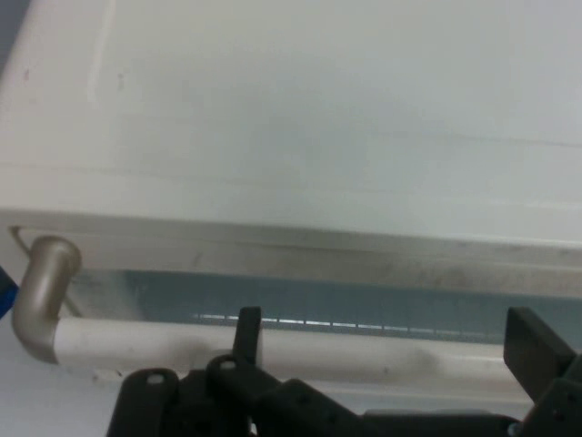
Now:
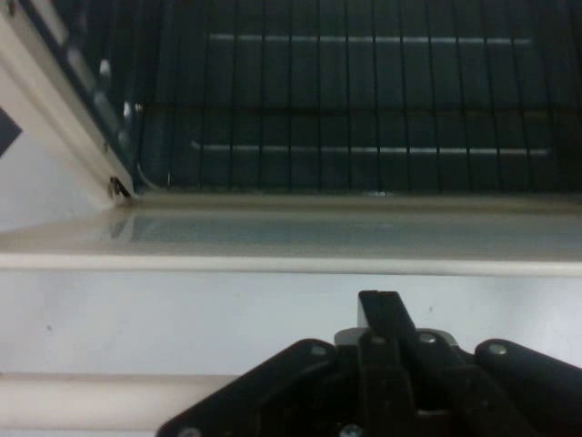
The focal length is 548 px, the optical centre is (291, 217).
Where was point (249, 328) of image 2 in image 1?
out of view
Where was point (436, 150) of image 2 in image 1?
[408, 330]
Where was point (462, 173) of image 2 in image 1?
hidden
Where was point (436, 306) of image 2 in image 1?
out of view
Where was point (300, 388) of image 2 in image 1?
on the gripper
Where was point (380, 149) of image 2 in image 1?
[359, 326]
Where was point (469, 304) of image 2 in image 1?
out of view
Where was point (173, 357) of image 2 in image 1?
out of view
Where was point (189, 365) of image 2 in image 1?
out of view
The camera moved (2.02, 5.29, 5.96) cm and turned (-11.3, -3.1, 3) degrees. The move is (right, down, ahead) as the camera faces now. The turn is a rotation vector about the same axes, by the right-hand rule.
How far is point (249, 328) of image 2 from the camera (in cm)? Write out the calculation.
Same point in image 1: out of view, so can't triangulate
Estimated depth ≈ 42.7 cm
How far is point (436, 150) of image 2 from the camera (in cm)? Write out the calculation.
Same point in image 1: (408, 330)
Lens distortion: small
With the camera's turn undone = (408, 330) rotated by (11.3, 3.1, -3) degrees = (440, 214)
Parallax in y = 214 - 150 = 64 px
Pixels from centre = 214 - 217 = -3 px
Depth = (focal length * move down - pixels from centre * move ahead) / parallax = (548 * 5.29 - (-3) * 5.96) / 64 = (2898.92 - (-17.88)) / 64 = 2916.8 / 64 = 45.6 cm
